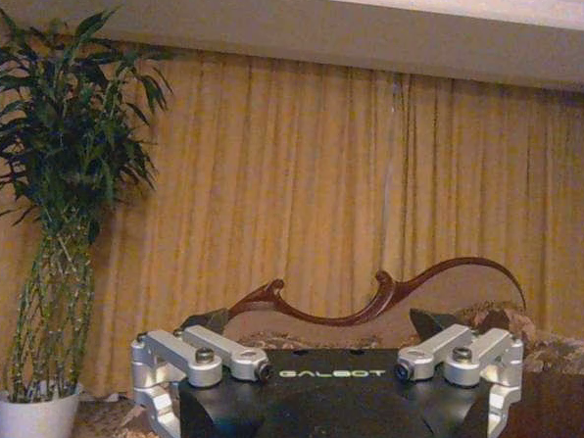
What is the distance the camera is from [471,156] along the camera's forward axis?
8.803ft

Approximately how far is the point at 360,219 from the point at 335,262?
0.330 m

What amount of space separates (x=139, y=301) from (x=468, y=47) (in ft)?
8.191

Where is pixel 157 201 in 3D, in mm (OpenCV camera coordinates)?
(-863, -112, 2489)

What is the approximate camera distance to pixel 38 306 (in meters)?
1.788

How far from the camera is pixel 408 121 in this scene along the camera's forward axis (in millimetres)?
2669

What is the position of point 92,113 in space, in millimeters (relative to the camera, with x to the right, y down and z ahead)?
(-910, -483, 1776)

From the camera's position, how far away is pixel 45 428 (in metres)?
1.645

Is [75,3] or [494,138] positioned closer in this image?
[75,3]

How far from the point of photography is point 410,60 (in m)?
2.438

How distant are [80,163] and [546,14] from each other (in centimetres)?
237.5

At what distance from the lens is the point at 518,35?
2015mm

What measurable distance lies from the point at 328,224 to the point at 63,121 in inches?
62.36

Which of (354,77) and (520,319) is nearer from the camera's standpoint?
(520,319)

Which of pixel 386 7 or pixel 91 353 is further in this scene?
pixel 91 353

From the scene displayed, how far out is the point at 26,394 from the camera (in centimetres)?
171.1

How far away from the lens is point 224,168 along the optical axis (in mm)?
2537

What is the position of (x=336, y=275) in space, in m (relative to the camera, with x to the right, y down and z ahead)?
(0.297, 0.378, 2.549)

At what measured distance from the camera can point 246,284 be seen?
8.201 ft

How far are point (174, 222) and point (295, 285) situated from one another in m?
0.878

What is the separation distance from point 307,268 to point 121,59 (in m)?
1.590
